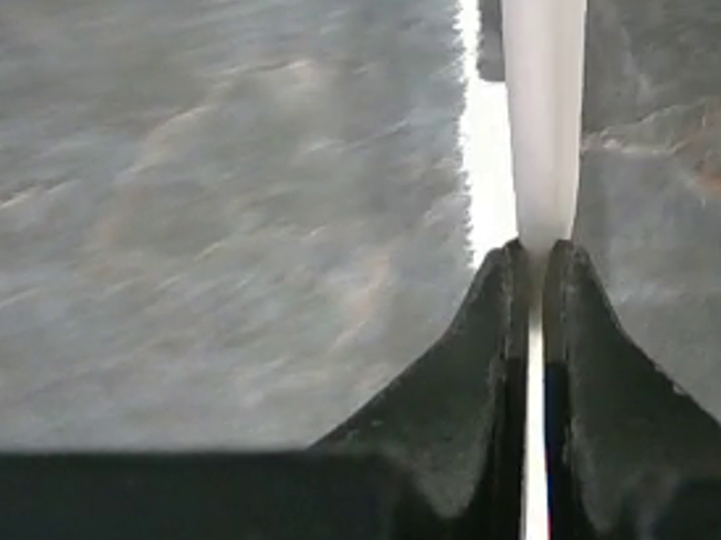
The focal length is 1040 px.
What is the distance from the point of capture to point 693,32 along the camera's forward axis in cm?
15.8

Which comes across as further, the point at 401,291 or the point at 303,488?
the point at 401,291

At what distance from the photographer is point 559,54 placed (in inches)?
6.45

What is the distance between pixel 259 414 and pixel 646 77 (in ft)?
0.36

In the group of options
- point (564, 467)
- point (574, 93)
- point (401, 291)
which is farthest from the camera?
point (401, 291)

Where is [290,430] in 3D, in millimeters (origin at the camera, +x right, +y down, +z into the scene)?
(-13, 33, 226)

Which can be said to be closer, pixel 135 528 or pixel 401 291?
pixel 135 528

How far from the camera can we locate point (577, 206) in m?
0.18

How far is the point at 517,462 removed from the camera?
84 millimetres

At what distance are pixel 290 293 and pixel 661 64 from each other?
8.4 centimetres

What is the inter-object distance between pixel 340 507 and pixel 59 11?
16.3 cm

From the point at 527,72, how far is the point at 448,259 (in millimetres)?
42

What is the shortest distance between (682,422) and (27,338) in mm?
171

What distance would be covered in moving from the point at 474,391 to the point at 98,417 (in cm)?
15.7

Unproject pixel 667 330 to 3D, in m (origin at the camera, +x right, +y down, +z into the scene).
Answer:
(0.058, 0.012, 0.192)

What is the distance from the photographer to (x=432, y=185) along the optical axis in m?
0.18

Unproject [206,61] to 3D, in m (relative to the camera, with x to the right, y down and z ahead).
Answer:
(-0.026, -0.036, 0.181)

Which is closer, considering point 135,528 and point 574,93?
point 135,528

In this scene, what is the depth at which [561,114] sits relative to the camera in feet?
0.56

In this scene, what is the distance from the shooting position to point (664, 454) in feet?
0.25

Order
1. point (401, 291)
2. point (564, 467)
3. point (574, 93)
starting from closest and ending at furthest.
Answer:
point (564, 467) < point (574, 93) < point (401, 291)

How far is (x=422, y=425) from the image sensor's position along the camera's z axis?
87 mm

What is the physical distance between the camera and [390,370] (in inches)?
8.33
